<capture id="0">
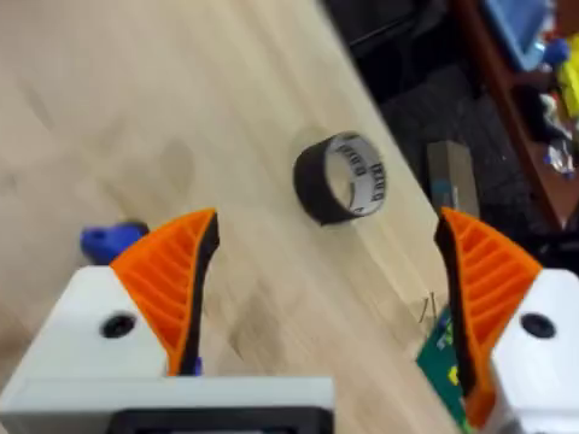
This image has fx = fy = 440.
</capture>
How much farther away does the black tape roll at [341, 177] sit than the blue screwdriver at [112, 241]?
15 cm.
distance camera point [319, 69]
49 cm.
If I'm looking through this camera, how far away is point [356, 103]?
52 cm.
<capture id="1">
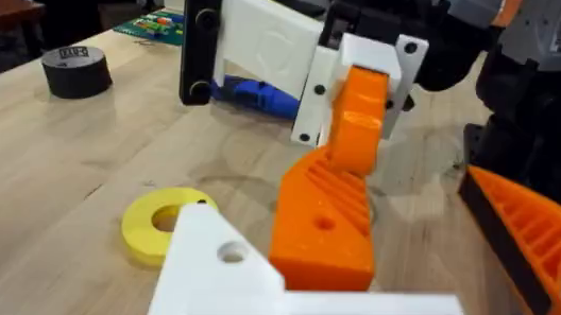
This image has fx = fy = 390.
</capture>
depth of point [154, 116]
54 cm.
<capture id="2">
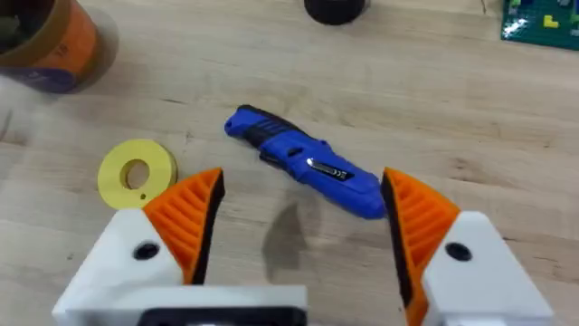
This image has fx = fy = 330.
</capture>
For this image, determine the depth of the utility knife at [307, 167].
36 cm.
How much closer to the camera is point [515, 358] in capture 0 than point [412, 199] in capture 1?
33 cm.
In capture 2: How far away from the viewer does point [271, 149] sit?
37 cm.
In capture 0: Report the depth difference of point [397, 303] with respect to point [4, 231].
21 cm.
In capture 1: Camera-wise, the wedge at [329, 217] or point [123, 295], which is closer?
The wedge at [329, 217].
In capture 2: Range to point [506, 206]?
37 cm.
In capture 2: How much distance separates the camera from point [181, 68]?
44 cm.
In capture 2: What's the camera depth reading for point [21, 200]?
41 cm.
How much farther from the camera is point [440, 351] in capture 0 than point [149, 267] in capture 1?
18 cm.
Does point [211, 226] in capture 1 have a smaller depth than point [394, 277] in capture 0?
Yes.
